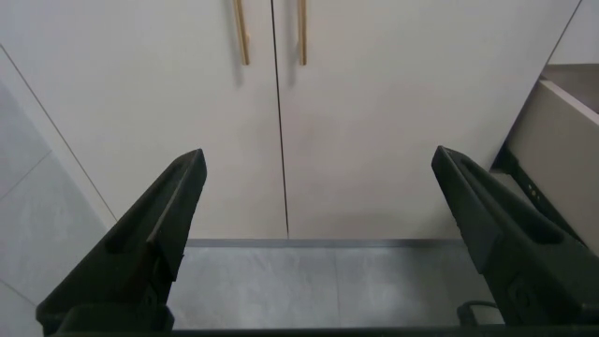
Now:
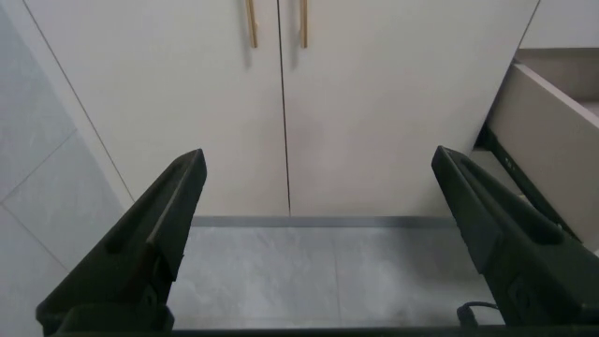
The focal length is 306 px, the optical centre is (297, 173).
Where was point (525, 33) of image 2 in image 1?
[558, 43]
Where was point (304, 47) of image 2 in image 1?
[303, 63]
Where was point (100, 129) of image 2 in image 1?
[77, 151]
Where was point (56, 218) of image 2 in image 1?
[25, 253]
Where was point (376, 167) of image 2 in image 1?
[382, 189]
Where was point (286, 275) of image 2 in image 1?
[284, 302]
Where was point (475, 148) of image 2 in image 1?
[493, 169]
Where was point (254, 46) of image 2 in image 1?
[245, 63]
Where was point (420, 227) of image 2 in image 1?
[428, 247]
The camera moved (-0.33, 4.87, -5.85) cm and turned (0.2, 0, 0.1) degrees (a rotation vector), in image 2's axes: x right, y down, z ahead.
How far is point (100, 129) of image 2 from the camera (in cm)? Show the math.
In image 1: (77, 151)
Lens distortion: small
Without the rotation = (77, 151) rotated by (-0.2, 0, -0.1) degrees = (77, 152)
Parallax in x = 77 - 100 = -23 px
Pixels from centre = 77 - 297 = -220 px
Depth = (focal length · move right - pixels from centre · move ahead) / parallax = (306 · (-0.33) - (-220) · (-5.85)) / (-23) = (-100.98 - 1287) / (-23) = -1387.98 / (-23) = 60.3 cm
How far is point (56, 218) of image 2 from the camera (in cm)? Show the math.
In image 1: (25, 253)
Lens distortion: small
Without the rotation = (25, 253) rotated by (-0.2, 0, -0.1) degrees = (25, 255)
Parallax in y = 255 - 218 = 37 px
Pixels from centre = 255 - 173 = 82 px
Depth = (focal length · move down - pixels from centre · move ahead) / parallax = (306 · 4.87 - 82 · (-5.85)) / 37 = (1490.22 - (-479.7)) / 37 = 1969.92 / 37 = 53.2 cm
